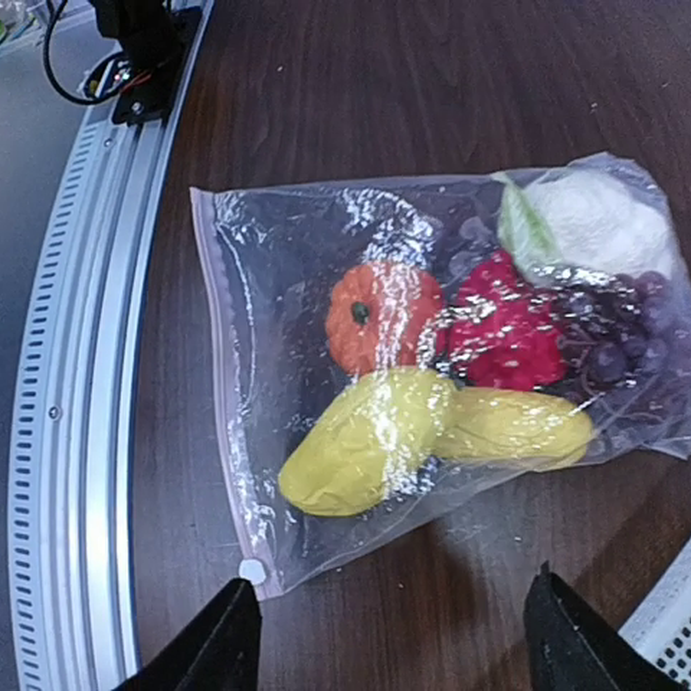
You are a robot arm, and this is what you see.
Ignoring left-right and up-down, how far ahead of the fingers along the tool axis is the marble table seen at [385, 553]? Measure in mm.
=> Not in view
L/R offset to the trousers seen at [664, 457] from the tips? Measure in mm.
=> No trousers in this image
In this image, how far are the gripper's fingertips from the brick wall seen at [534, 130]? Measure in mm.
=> No brick wall visible
